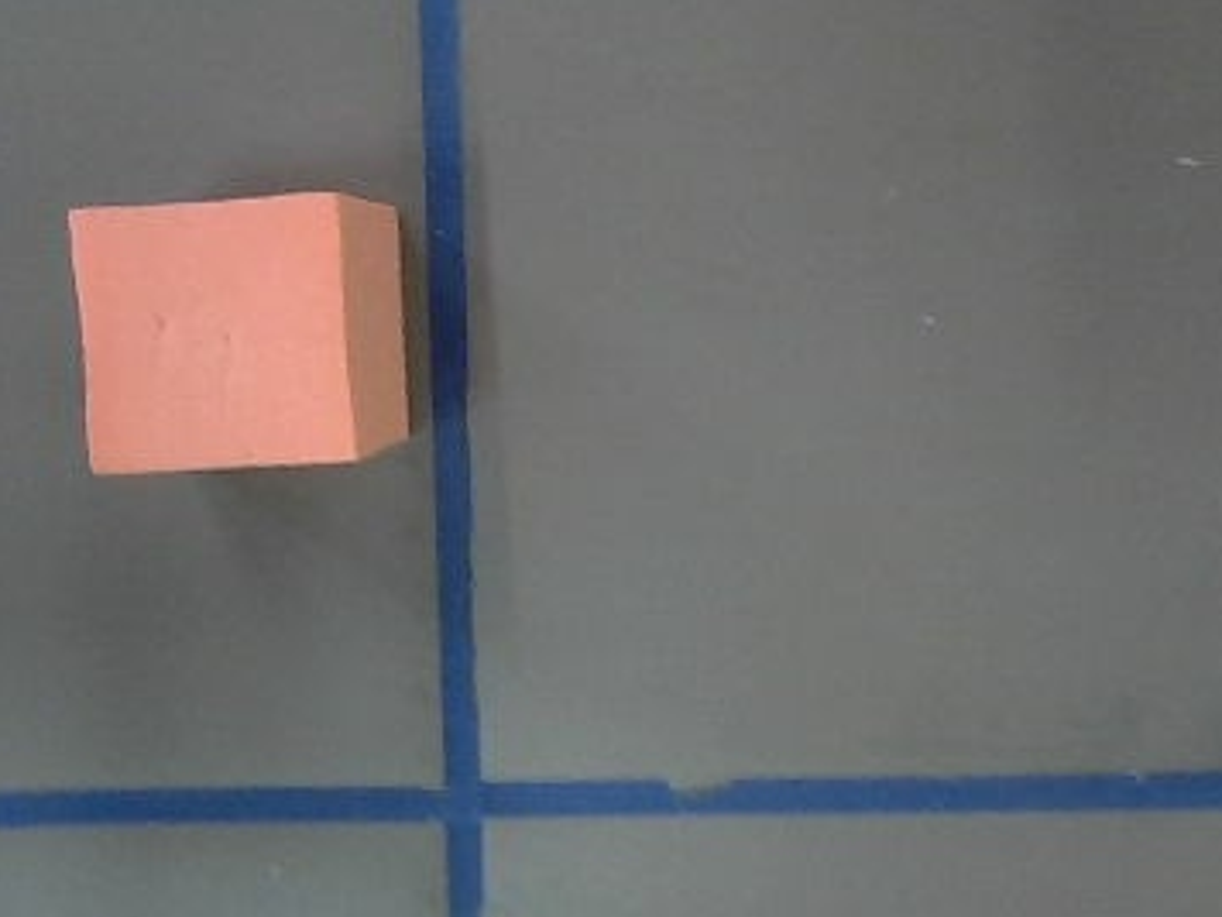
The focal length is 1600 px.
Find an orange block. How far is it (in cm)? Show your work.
Pixel: (238, 321)
Endpoints: (83, 341), (402, 323)
Apparent size = sqrt((402 - 83)^2 + (341 - 323)^2) = 320 px
Actual size: about 7.5 cm
Distance = focal length * actual size / apparent size = 1600 * 7.5 / 320 = 37.5 cm
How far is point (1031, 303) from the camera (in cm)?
39.3
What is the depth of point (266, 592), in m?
0.416
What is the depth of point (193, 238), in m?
0.345
